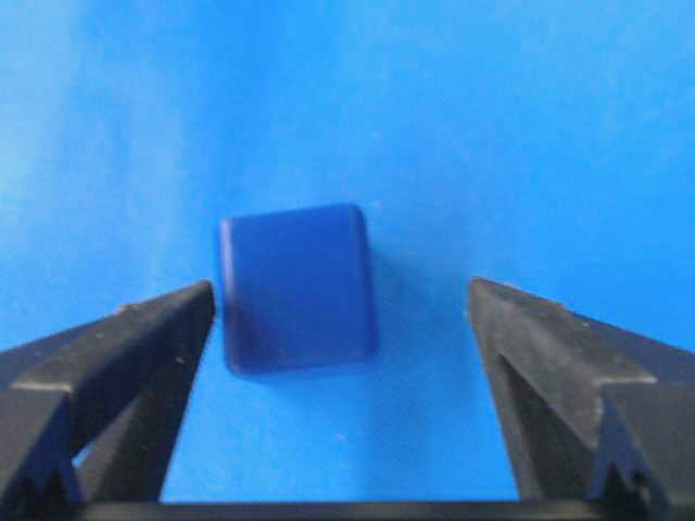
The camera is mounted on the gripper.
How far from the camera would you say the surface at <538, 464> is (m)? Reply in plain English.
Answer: The distance from the camera to the surface at <538, 464> is 0.118 m.
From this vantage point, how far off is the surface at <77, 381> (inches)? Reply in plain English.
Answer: Measured from the camera, the surface at <77, 381> is 3.7 in away.
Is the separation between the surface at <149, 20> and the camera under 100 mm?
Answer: no
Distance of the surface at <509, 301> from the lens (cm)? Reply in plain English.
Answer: The camera is separated from the surface at <509, 301> by 13.1 cm.
